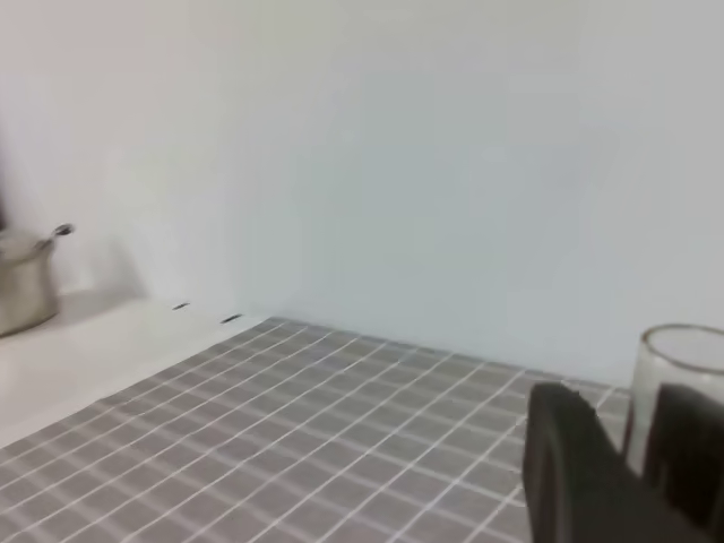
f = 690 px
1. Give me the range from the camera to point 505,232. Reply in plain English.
The estimated depth of point 505,232 from the camera is 70.8 centimeters.
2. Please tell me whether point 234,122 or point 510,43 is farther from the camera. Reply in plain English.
Between point 234,122 and point 510,43, the more distant from the lens is point 234,122.
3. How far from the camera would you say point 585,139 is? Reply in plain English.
Along the camera's viewing axis, point 585,139 is 61.8 centimeters out.
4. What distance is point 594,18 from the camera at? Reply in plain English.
Measured from the camera, point 594,18 is 57.5 centimeters away.
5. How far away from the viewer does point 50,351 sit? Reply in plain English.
Measured from the camera, point 50,351 is 104.5 centimeters away.
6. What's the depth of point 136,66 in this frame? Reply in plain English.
Point 136,66 lies at roughly 104.7 centimeters from the camera.
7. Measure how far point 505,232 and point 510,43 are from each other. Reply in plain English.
Straight-line distance, point 505,232 to point 510,43: 18.2 centimeters.
